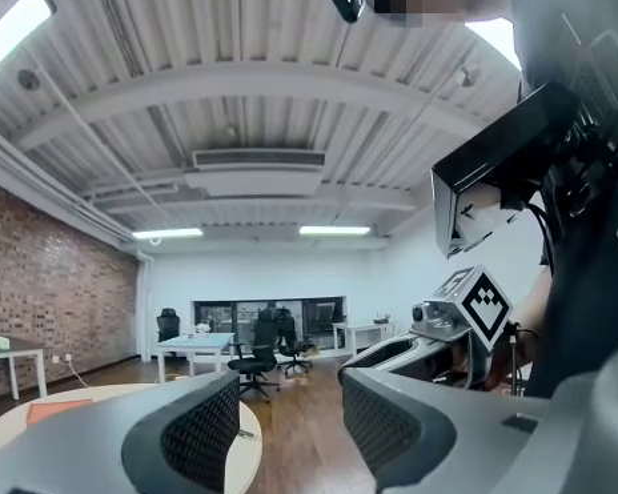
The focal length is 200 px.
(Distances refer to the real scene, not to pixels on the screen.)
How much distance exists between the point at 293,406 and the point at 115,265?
13.583 feet

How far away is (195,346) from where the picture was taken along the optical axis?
6.054ft

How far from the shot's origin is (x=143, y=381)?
7.016ft

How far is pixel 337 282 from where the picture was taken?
4672 mm

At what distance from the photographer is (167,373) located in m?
2.60

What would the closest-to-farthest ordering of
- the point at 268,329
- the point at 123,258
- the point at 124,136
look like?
the point at 124,136
the point at 268,329
the point at 123,258

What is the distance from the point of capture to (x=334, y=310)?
463.7 centimetres

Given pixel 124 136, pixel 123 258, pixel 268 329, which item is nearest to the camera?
pixel 124 136

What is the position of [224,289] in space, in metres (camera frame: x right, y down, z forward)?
(-1.878, 0.927, 4.150)

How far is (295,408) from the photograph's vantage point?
6.129ft

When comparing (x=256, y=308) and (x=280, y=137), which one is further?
(x=256, y=308)

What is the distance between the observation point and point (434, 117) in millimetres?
1594

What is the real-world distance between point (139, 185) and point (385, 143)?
308.6 centimetres

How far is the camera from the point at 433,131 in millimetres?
2141

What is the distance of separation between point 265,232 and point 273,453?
374.6 centimetres

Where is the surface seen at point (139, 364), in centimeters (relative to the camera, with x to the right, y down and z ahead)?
(-347.6, 232.8, 286.3)

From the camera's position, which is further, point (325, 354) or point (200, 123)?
point (325, 354)

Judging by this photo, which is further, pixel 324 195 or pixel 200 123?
pixel 324 195

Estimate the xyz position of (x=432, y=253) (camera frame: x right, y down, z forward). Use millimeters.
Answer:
(2139, 75, 3242)

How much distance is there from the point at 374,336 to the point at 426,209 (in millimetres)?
2981

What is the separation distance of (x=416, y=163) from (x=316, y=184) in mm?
1571

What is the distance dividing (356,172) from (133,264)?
195.62 inches

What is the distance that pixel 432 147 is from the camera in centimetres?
240.8
